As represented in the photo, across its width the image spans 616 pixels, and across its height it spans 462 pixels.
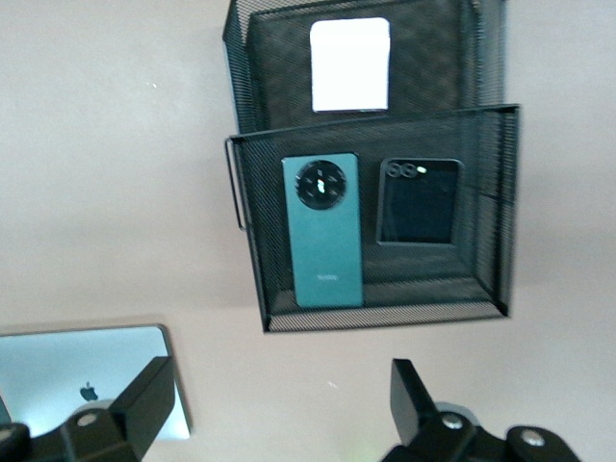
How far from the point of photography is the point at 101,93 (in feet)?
1.556

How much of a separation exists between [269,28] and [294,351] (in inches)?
17.32

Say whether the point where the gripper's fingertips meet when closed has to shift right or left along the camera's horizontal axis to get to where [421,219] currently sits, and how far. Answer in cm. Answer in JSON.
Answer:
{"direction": "right", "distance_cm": 11.6}

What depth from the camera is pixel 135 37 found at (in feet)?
1.481

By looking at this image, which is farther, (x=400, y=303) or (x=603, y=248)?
(x=603, y=248)

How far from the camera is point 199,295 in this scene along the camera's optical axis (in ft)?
1.799

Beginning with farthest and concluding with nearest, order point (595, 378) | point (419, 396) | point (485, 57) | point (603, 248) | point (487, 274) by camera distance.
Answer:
point (595, 378), point (603, 248), point (487, 274), point (485, 57), point (419, 396)

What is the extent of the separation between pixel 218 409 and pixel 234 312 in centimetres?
18.6

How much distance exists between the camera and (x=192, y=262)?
53.3 cm

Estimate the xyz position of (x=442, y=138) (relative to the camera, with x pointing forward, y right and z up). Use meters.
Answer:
(0.453, 0.161, 0.115)

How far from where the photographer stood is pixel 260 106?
1.510 feet

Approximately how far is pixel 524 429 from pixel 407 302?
30.6cm

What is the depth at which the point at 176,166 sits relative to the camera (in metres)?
0.494

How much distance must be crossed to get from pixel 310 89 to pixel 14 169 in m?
0.426

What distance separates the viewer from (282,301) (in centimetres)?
42.9

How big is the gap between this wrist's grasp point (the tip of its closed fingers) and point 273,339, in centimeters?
41.0

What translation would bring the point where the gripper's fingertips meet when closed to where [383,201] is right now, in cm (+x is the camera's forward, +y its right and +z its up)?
(19.1, 8.0, 8.9)

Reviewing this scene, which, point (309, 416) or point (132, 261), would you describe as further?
point (309, 416)

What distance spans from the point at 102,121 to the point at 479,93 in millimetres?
460

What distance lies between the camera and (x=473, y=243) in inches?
17.61

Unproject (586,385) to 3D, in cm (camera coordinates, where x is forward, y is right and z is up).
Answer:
(53.8, 40.3, -22.3)

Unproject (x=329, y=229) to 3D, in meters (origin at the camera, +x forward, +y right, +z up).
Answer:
(0.378, 0.019, 0.003)

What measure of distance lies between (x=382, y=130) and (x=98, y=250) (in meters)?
0.434

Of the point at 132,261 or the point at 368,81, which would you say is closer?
the point at 368,81

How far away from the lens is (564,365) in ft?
1.746

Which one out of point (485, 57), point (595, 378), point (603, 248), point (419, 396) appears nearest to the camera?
point (419, 396)

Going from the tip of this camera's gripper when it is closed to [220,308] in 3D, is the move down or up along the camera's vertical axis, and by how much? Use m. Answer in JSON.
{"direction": "down", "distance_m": 0.053}
